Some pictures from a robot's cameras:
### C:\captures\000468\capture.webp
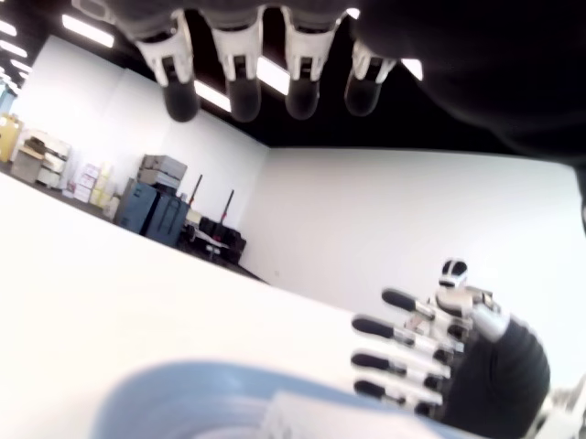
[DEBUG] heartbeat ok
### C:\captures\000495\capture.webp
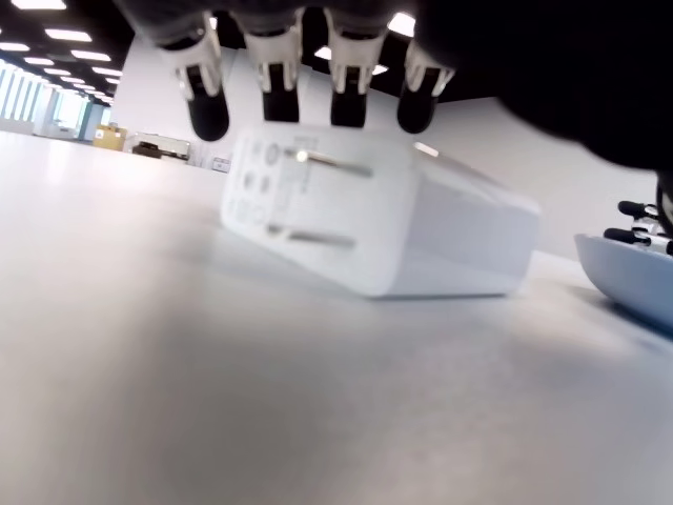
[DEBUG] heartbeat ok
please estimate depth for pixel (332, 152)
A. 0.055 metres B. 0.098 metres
B. 0.098 metres
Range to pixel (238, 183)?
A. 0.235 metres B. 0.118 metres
B. 0.118 metres
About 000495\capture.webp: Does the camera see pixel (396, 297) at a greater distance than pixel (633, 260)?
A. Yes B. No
B. No
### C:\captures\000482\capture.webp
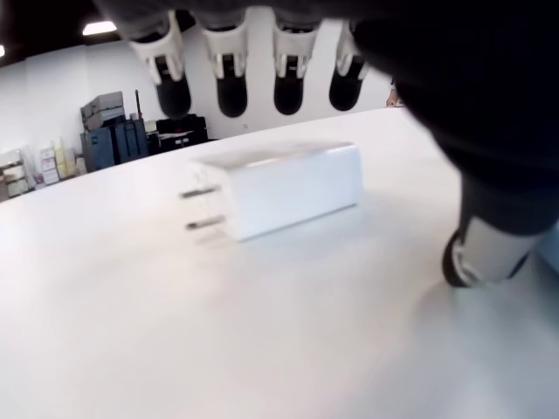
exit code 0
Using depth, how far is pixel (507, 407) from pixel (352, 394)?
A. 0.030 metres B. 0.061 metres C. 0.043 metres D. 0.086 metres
A. 0.030 metres
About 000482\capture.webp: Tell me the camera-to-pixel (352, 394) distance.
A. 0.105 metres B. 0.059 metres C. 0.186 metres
B. 0.059 metres
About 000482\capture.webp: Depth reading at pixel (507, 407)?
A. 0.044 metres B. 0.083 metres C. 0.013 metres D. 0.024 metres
A. 0.044 metres
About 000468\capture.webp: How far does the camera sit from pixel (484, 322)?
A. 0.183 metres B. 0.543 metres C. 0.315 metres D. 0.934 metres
A. 0.183 metres
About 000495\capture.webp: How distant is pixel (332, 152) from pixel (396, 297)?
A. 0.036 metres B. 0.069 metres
A. 0.036 metres
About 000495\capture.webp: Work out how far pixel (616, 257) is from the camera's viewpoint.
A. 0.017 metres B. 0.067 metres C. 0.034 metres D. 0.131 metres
D. 0.131 metres
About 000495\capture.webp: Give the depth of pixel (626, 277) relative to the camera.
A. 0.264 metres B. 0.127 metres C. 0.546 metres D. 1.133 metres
B. 0.127 metres
